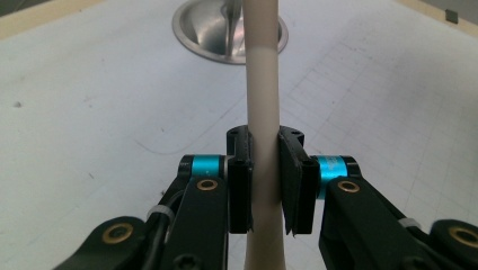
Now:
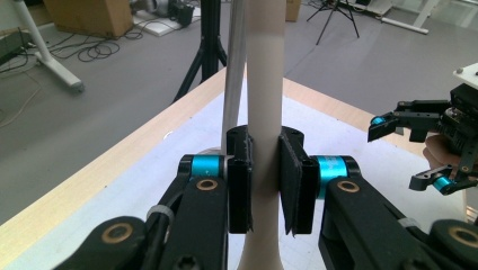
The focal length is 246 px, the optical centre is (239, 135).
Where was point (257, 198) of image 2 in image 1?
moved
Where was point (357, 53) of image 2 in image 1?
out of view
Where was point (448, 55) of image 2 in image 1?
out of view
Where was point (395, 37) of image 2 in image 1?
out of view
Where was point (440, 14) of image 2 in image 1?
out of view
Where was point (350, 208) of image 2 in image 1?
on the gripper
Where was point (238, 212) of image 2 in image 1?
on the gripper
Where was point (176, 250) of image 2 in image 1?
on the gripper
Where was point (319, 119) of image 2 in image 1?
out of view
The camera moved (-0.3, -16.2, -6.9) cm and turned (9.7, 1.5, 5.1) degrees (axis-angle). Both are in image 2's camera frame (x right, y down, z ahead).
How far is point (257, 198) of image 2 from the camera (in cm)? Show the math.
Match in image 1: it moved, so can't triangulate
Depth by eye: about 9.8 cm
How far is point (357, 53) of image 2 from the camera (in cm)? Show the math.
Match in image 1: out of view, so can't triangulate
Depth by eye: about 223.0 cm
